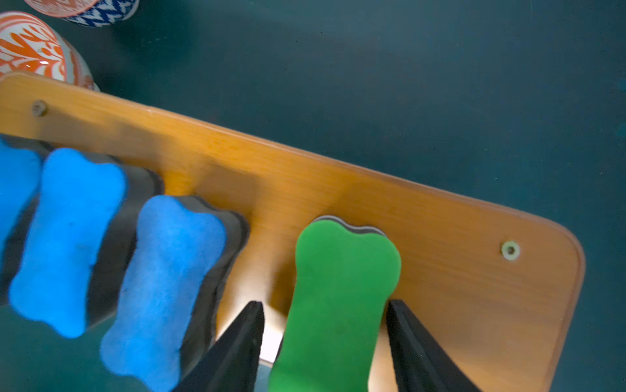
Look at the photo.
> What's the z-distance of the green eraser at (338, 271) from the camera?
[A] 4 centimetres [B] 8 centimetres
B
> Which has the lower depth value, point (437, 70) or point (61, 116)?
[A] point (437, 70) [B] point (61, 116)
B
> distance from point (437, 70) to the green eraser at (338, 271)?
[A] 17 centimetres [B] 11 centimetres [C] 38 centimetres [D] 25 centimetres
D
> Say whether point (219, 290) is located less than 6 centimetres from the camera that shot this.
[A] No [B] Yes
A
